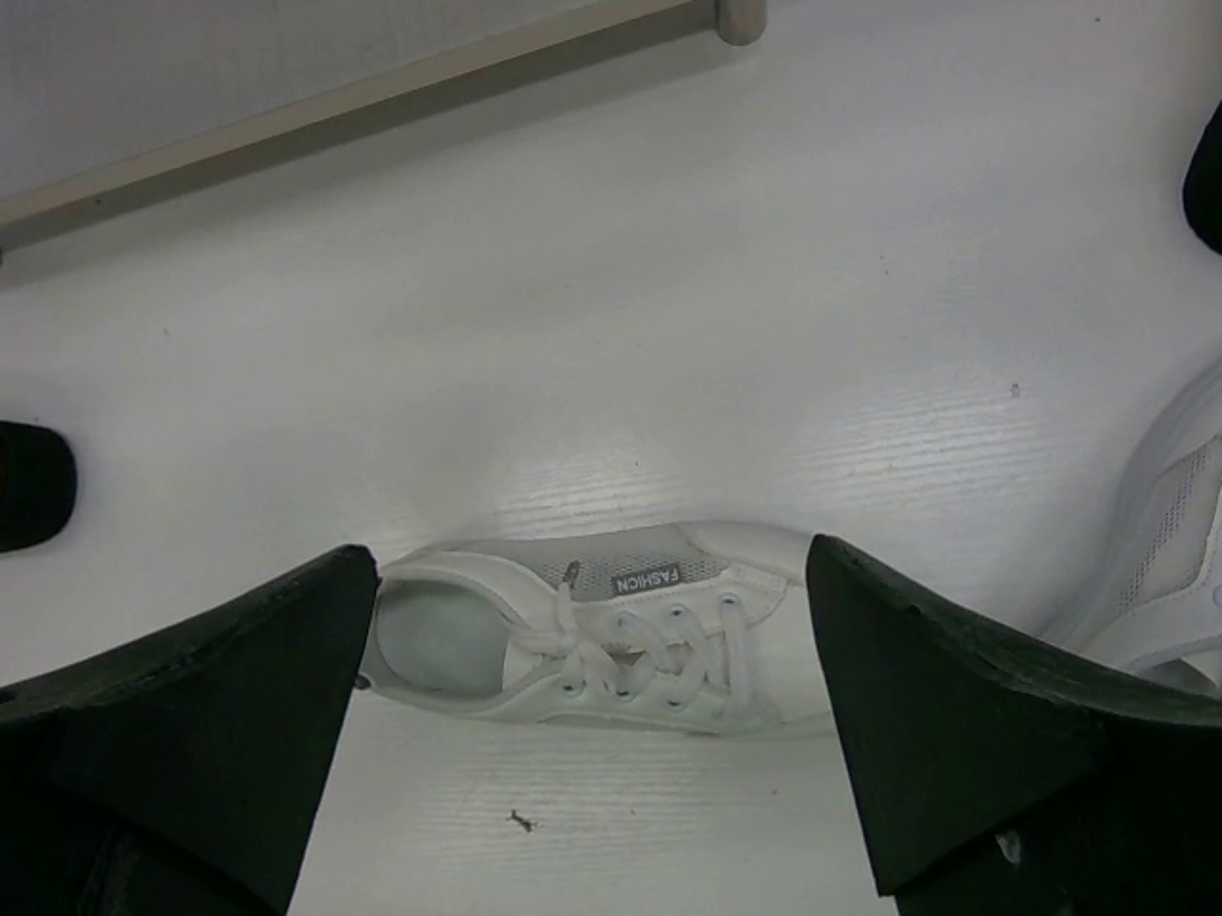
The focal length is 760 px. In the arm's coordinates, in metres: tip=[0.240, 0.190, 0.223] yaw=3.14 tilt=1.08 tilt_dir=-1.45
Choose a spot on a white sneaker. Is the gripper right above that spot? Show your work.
White sneaker: pixel (611, 649)
Spot straight below the gripper: (686, 585)
Error right in the picture ≈ -0.025 m
Error up in the picture ≈ -0.023 m
Picture right, in the arm's axes = (cos(yaw), sin(yaw)) = (cos(3.14), sin(3.14)) = (-1.000, 0.002)
Picture up, in the arm's axes = (-sin(yaw), cos(yaw)) = (-0.002, -1.000)
Move = error right · picture right + error up · picture up = -0.025 · (-1.000, 0.002) + (-0.023) · (-0.002, -1.000) = (0.025, 0.023) m
Goal = tip + move = (0.240, 0.190) + (0.025, 0.023) = (0.265, 0.213) m
Length of the move = √(0.025² + 0.023²) = 0.034 m
Lined up (within 0.02 m)? 0.034 ≥ 0.02, so no
